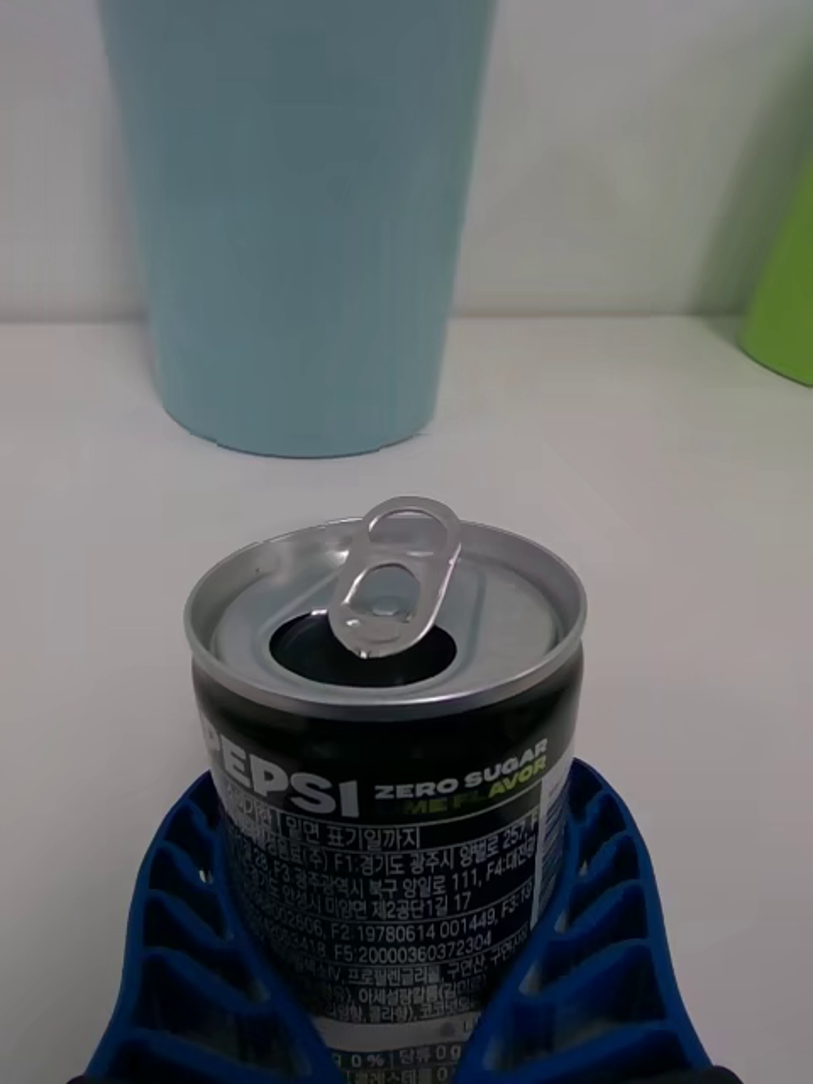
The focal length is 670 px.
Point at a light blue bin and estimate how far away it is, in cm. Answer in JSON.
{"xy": [297, 205], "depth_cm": 24.4}
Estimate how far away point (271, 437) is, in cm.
30.6
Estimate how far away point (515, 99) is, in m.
0.41
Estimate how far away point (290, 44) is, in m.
0.21
